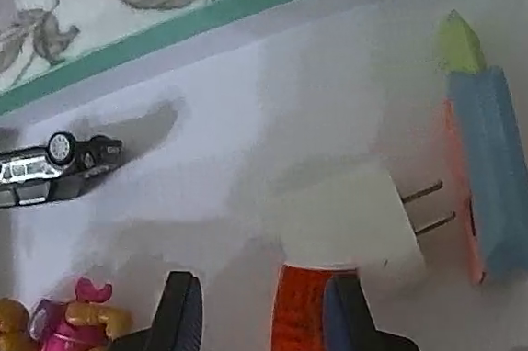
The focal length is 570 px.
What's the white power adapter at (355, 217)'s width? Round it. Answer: About 4cm.
